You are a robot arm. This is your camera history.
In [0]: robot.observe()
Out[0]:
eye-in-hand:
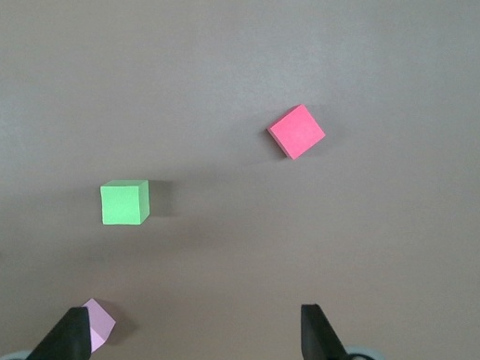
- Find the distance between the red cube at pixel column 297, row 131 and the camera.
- Around 52.8cm.
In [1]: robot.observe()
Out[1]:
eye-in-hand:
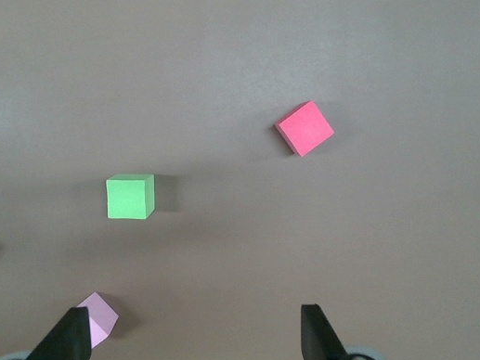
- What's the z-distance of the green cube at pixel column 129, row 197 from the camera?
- Around 53.3cm.
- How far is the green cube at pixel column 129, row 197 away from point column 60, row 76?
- Around 23.1cm.
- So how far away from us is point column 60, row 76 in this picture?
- Around 55.9cm.
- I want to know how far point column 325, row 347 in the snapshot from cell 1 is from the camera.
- Around 11.7cm.
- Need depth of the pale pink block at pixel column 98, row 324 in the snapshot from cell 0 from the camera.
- Around 58.1cm.
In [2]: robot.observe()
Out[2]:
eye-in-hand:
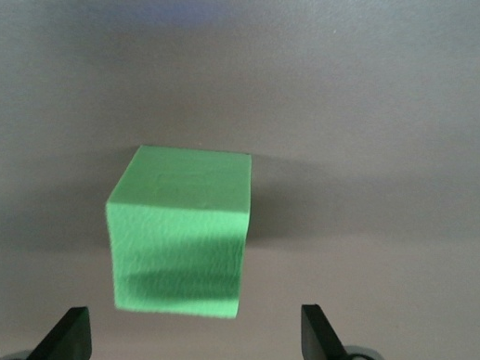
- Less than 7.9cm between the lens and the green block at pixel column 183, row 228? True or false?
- False.
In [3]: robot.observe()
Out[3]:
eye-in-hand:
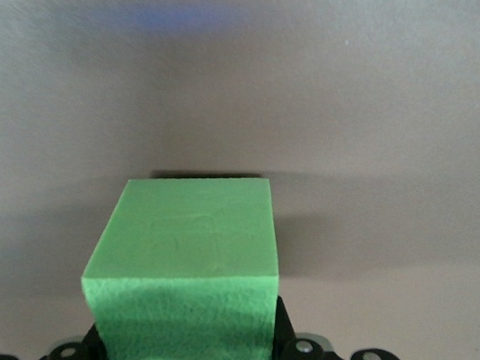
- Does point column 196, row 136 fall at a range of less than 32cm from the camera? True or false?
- True.
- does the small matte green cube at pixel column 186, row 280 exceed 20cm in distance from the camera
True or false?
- False.
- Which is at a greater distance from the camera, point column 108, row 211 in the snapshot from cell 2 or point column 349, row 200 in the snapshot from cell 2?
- Point column 349, row 200 in the snapshot from cell 2.
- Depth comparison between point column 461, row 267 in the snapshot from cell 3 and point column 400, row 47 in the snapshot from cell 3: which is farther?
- Point column 461, row 267 in the snapshot from cell 3.
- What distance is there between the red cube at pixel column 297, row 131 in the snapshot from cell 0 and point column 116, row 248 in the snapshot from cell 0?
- Around 36.2cm.
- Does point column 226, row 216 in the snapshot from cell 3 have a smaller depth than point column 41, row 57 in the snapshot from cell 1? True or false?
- True.
